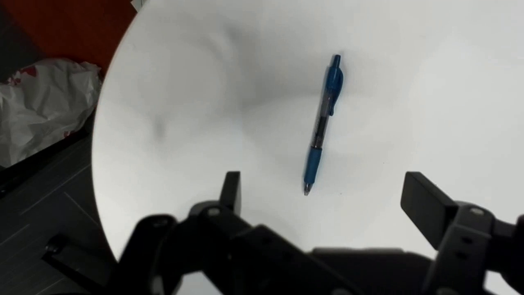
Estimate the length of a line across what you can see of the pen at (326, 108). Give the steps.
Real span ≈ 13.0 cm
Opposite edges: (308, 192), (339, 55)
Apparent span = √((339 - 308)² + (192 - 55)²) = 140 px
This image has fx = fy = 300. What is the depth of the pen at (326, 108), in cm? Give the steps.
Distance from the camera = focal length × real span / apparent span = 300 × 13.0 / 140 = 27.9 cm
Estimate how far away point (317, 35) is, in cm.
25.4
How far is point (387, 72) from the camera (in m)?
0.260
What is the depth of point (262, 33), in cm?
25.6
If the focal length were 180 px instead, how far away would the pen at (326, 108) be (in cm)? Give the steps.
Distance from the camera = focal length × real span / apparent span = 180 × 13.0 / 140 = 16.7 cm
